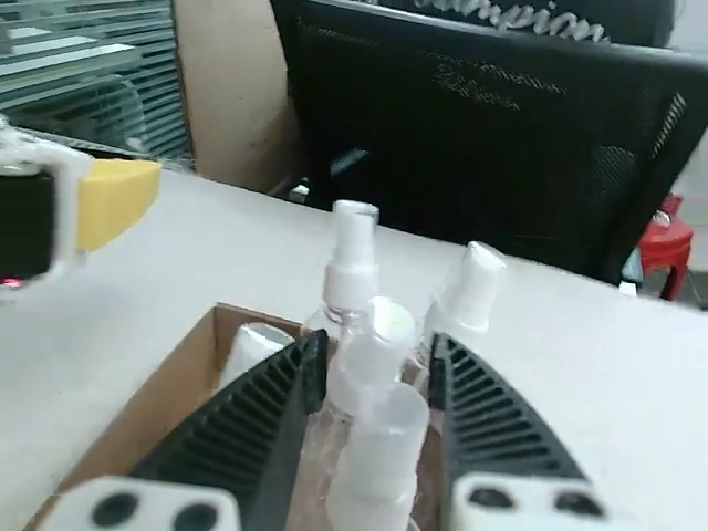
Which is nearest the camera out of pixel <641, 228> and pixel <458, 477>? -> pixel <458, 477>
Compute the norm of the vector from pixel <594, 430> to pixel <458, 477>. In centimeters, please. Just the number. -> 30.5
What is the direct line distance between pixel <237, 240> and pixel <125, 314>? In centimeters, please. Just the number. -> 13.3
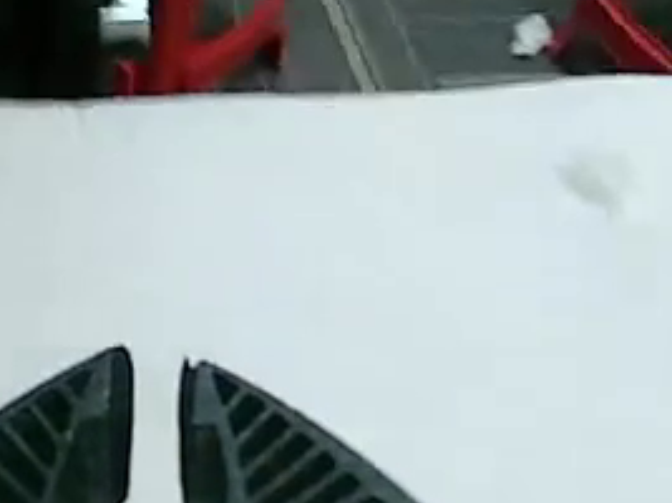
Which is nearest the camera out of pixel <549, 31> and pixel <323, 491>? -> pixel <323, 491>
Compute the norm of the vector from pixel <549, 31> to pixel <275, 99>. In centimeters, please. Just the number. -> 151.1
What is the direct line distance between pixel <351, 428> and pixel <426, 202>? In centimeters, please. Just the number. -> 11.6
